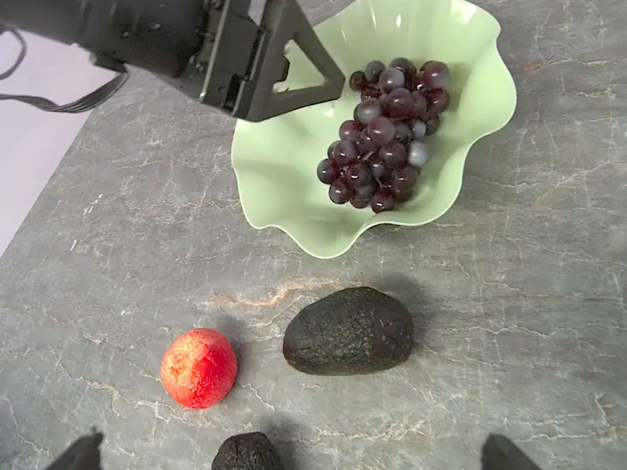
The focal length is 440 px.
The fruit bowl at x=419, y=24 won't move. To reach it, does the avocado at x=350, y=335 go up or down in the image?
up
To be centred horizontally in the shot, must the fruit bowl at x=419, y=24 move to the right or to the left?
left
